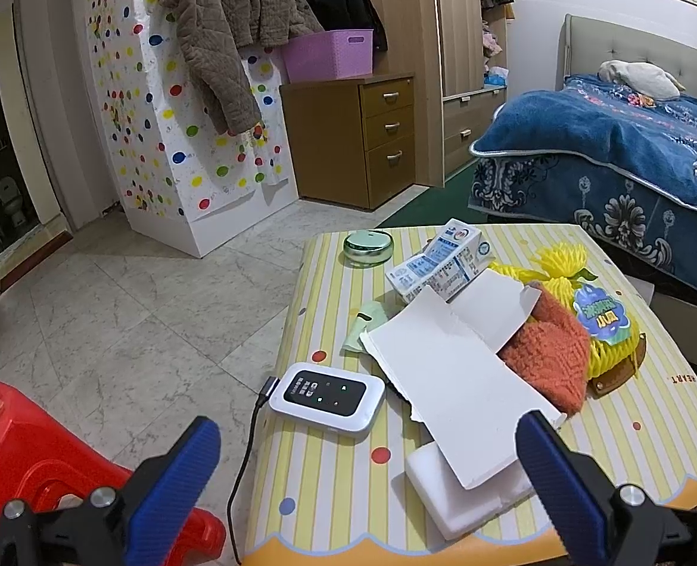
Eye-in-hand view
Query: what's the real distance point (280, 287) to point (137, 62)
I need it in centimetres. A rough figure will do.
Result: about 102 cm
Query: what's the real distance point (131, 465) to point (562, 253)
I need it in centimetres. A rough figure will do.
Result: about 98 cm
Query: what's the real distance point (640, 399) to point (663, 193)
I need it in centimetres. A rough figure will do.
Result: about 43 cm
